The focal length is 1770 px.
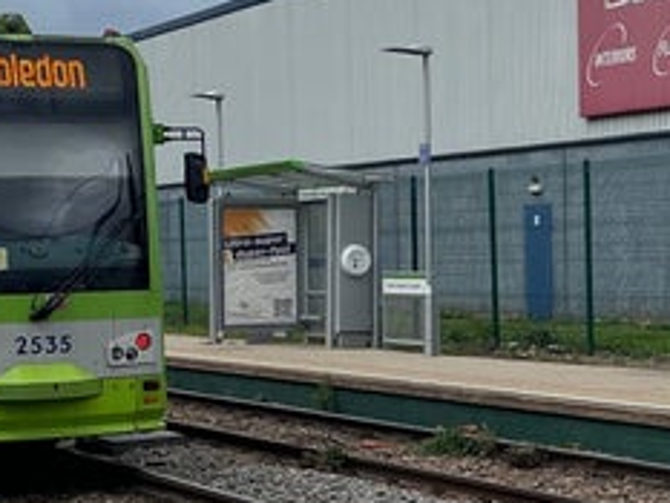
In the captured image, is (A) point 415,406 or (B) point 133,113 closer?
(B) point 133,113

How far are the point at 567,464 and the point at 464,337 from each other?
12782mm

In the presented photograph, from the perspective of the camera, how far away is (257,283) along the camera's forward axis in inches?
1128

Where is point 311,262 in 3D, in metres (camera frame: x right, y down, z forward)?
(-0.36, 0.19, 28.96)

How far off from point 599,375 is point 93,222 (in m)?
8.90

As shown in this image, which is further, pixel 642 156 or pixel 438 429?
pixel 642 156

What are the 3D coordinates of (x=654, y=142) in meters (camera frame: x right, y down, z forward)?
(5.87, -2.02, 32.32)

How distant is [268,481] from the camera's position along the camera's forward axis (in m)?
14.7

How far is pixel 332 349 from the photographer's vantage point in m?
27.2

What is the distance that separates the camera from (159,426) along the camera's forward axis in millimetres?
13789

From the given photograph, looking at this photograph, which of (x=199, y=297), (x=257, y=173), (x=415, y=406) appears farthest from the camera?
(x=199, y=297)

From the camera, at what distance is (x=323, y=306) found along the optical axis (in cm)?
2847

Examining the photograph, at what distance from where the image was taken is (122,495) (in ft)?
46.3

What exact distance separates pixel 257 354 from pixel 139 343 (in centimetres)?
1288

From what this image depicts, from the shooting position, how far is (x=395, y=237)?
118 ft

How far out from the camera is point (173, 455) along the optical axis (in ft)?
55.2

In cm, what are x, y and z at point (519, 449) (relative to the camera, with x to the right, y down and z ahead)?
(160, 173, 1540)

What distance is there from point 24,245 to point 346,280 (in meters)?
14.3

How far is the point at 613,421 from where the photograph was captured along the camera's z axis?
51.0ft

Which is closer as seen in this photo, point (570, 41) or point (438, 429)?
point (438, 429)

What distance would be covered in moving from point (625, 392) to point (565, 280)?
13952 millimetres

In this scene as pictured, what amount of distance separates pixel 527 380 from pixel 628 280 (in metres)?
10.4

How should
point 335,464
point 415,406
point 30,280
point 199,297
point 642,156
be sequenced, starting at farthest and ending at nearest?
point 199,297 → point 642,156 → point 415,406 → point 335,464 → point 30,280
